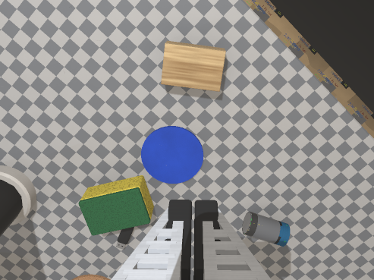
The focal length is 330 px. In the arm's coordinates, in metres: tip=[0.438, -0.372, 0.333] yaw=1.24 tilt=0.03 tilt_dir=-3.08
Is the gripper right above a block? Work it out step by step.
Block: at (192, 66)
Going straight down, the gripper lands at: (198, 62)
Gap right in the picture: about -0.007 m
Gap up in the picture: about -0.004 m
Picture right, in the arm's axes = (cos(yaw), sin(yaw)) = (cos(1.24), sin(1.24)) = (0.325, 0.946)
Picture up, in the arm's axes = (-sin(yaw), cos(yaw)) = (-0.946, 0.325)
Move = gap right * picture right + gap up * picture up = -0.007 * (0.325, 0.946) + (-0.004) * (-0.946, 0.325) = (0.002, -0.008) m
Target = tip + move = (0.438, -0.372) + (0.002, -0.008) = (0.440, -0.380) m
Length of the move = sqrt(0.002^2 + (-0.008)^2) = 0.008 m
Lined up (within 0.02 m)? 0.008 < 0.02, so yes
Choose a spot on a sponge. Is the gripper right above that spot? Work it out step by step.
Sponge: at (117, 206)
Going straight down, the gripper lands at: (198, 62)
Gap right in the picture: about -0.105 m
Gap up in the picture: about -0.195 m
Picture right, in the arm's axes = (cos(yaw), sin(yaw)) = (cos(1.24), sin(1.24)) = (0.325, 0.946)
Picture up, in the arm's axes = (-sin(yaw), cos(yaw)) = (-0.946, 0.325)
Move = gap right * picture right + gap up * picture up = -0.105 * (0.325, 0.946) + (-0.195) * (-0.946, 0.325) = (0.150, -0.163) m
Target = tip + move = (0.438, -0.372) + (0.150, -0.163) = (0.588, -0.535) m
Length of the move = sqrt(0.150^2 + (-0.163)^2) = 0.222 m
Lined up (within 0.02 m)? 0.222 >= 0.02, so no
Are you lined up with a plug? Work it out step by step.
Plug: at (123, 237)
Going straight down, the gripper lands at: (198, 62)
Gap right in the picture: about -0.107 m
Gap up in the picture: about -0.271 m
Picture right, in the arm's axes = (cos(yaw), sin(yaw)) = (cos(1.24), sin(1.24)) = (0.325, 0.946)
Picture up, in the arm's axes = (-sin(yaw), cos(yaw)) = (-0.946, 0.325)
Move = gap right * picture right + gap up * picture up = -0.107 * (0.325, 0.946) + (-0.271) * (-0.946, 0.325) = (0.222, -0.189) m
Target = tip + move = (0.438, -0.372) + (0.222, -0.189) = (0.660, -0.561) m
Length of the move = sqrt(0.222^2 + (-0.189)^2) = 0.292 m
Lined up (within 0.02 m)? 0.292 >= 0.02, so no
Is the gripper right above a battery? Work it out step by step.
Battery: at (265, 228)
Going straight down, the gripper lands at: (198, 62)
Gap right in the picture: about 0.100 m
Gap up in the picture: about -0.233 m
Picture right, in the arm's axes = (cos(yaw), sin(yaw)) = (cos(1.24), sin(1.24)) = (0.325, 0.946)
Picture up, in the arm's axes = (-sin(yaw), cos(yaw)) = (-0.946, 0.325)
Move = gap right * picture right + gap up * picture up = 0.100 * (0.325, 0.946) + (-0.233) * (-0.946, 0.325) = (0.253, 0.019) m
Target = tip + move = (0.438, -0.372) + (0.253, 0.019) = (0.691, -0.353) m
Length of the move = sqrt(0.253^2 + 0.019^2) = 0.254 m
Lined up (within 0.02 m)? 0.254 >= 0.02, so no
